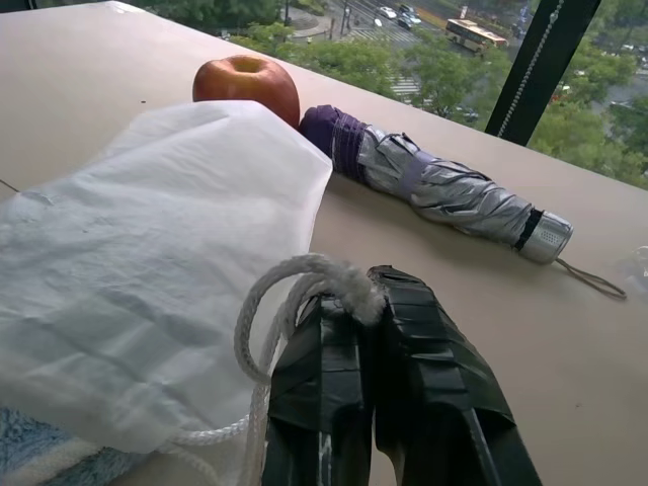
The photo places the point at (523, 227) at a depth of 282 mm.
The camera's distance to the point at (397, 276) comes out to 80 mm.
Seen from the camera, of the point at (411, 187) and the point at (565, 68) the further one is the point at (565, 68).
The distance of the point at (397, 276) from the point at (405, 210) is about 252 mm.
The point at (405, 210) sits 324 mm from the camera.
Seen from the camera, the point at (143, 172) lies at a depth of 179 mm.
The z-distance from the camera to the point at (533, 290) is 275 mm.
